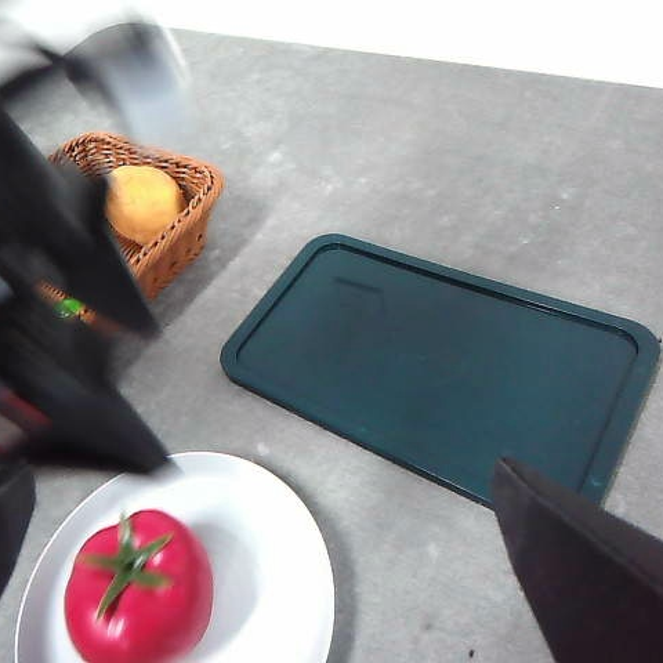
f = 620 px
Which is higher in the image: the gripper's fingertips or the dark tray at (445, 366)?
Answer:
The dark tray at (445, 366)
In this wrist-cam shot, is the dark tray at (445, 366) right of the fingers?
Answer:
Yes
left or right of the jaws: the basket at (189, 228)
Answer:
left
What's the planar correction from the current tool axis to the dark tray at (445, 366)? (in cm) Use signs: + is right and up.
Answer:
[12.4, -10.5]
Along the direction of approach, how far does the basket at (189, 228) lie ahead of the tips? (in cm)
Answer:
38.1
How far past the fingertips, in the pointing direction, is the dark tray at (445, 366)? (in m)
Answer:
0.283
